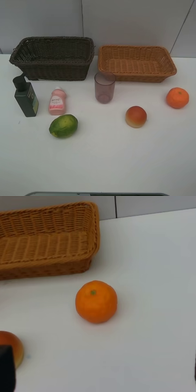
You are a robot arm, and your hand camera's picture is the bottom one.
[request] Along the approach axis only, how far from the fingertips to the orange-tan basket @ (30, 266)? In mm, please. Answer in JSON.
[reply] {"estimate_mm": 373}
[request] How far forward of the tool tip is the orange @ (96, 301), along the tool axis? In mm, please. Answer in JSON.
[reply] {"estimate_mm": 284}
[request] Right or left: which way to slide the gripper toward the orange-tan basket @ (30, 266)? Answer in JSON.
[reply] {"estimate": "left"}
